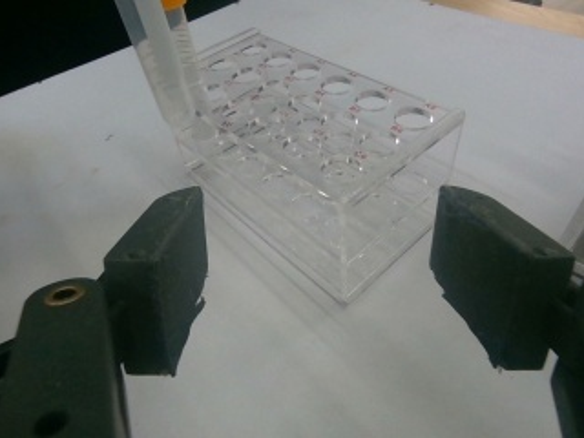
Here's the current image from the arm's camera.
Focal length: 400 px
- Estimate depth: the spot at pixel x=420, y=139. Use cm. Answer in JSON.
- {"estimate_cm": 17.1}
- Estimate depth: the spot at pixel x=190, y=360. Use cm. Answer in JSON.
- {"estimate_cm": 18.9}
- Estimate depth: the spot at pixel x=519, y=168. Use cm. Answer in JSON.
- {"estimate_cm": 25.2}
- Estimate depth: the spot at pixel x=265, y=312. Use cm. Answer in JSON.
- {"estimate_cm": 20.2}
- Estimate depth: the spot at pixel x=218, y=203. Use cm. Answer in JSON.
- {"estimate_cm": 25.9}
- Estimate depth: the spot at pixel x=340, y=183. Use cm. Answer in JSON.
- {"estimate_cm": 15.7}
